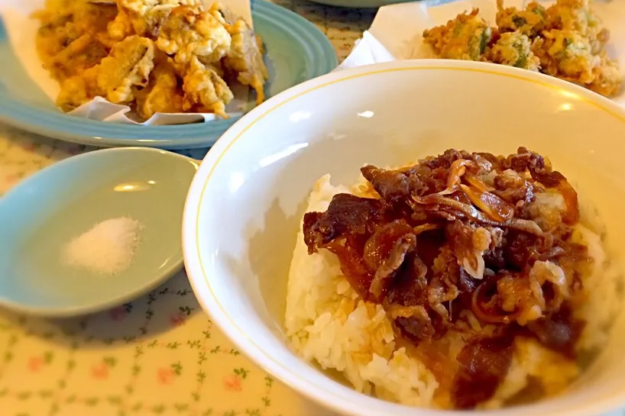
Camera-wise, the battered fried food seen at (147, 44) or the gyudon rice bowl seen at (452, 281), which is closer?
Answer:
The gyudon rice bowl.
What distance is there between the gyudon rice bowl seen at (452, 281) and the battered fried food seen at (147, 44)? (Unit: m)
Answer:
Around 0.238 metres.
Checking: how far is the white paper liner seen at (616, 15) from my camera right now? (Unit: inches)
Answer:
Around 18.2 inches.
